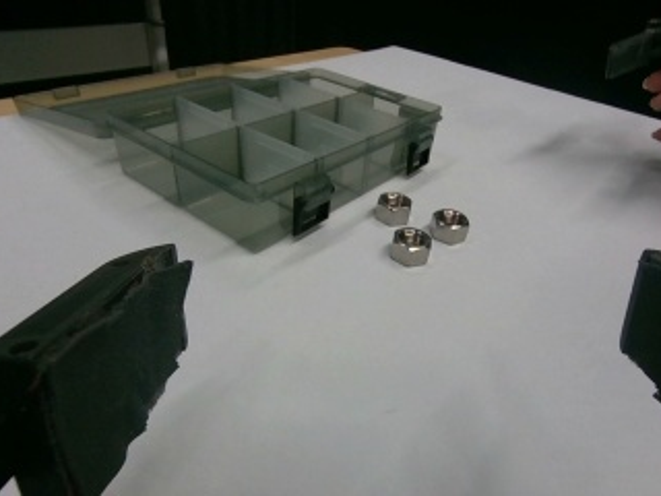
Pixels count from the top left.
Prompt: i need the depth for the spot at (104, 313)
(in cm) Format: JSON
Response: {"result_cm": 6.8}

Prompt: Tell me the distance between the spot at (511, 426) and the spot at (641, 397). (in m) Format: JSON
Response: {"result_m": 0.066}

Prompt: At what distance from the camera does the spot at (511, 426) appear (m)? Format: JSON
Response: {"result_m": 0.168}

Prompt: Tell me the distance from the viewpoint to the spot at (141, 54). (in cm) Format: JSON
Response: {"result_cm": 173.9}

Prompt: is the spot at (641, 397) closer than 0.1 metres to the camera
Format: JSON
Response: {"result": false}

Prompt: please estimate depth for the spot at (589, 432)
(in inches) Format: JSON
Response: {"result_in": 6.6}

